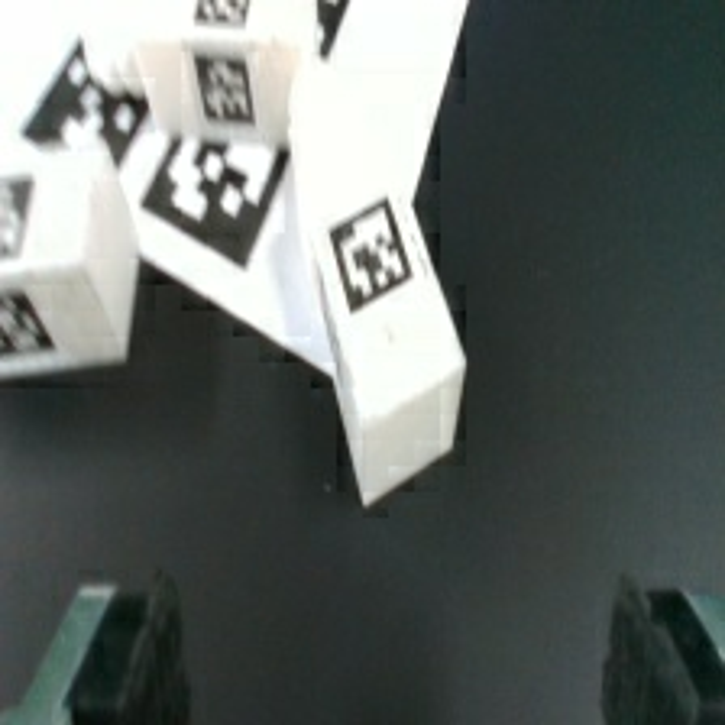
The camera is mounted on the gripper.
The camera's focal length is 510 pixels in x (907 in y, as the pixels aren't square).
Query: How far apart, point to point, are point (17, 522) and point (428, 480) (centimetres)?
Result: That's roughly 12.8 centimetres.
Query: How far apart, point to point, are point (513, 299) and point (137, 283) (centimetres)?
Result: That's roughly 13.5 centimetres.
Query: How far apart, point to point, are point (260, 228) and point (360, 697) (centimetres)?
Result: That's roughly 10.4 centimetres.
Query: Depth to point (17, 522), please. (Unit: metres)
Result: Approximately 0.159 metres.
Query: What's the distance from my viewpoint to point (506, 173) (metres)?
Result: The depth is 0.200 metres.
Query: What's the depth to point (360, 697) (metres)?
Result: Somewhere near 0.141 metres.
